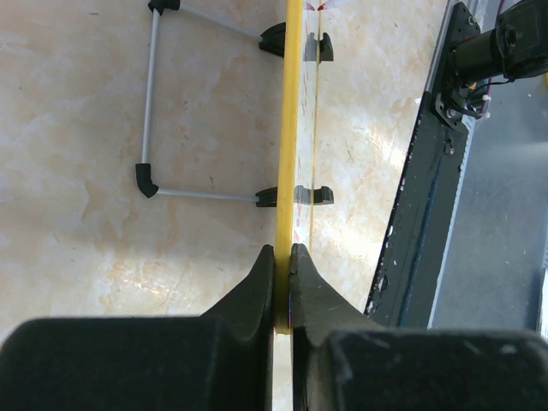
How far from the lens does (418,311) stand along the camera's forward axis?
470 millimetres

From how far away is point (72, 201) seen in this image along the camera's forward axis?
25.1 centimetres

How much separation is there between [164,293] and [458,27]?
561 mm

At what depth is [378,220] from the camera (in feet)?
1.431

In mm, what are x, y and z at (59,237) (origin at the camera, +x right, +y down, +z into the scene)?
(-141, 21, 246)

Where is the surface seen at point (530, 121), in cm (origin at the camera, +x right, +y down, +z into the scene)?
(50.5, -16.6, 70.8)

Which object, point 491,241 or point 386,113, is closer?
point 386,113

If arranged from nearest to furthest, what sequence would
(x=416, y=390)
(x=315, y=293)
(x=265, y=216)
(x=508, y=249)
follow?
(x=416, y=390), (x=315, y=293), (x=265, y=216), (x=508, y=249)

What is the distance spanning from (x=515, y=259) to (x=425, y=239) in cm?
29.0

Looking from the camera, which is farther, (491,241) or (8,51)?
(491,241)

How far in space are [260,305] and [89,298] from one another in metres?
0.213

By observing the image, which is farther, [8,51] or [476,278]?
[476,278]

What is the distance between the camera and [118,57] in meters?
0.271

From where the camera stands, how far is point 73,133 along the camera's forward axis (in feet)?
0.828

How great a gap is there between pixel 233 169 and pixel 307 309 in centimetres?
25.2

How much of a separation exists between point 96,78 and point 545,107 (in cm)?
86.7

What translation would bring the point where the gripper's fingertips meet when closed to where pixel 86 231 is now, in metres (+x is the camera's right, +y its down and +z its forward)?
(-0.133, -0.002, 0.106)

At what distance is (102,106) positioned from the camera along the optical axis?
264 millimetres

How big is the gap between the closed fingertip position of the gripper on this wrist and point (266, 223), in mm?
194

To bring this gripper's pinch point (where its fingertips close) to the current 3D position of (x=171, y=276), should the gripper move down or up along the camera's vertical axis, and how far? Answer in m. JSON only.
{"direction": "down", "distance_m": 0.036}

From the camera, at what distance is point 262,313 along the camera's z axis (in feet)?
0.262

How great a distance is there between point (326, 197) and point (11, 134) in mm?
237

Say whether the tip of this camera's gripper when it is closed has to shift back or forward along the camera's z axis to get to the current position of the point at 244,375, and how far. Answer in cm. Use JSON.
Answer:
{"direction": "back", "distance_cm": 10.0}

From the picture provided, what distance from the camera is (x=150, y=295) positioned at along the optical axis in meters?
0.279

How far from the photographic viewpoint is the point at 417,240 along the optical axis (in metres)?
0.478

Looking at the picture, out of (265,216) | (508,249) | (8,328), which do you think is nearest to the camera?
(8,328)

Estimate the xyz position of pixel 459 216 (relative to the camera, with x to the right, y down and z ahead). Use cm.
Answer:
(27.5, 1.6, 53.9)
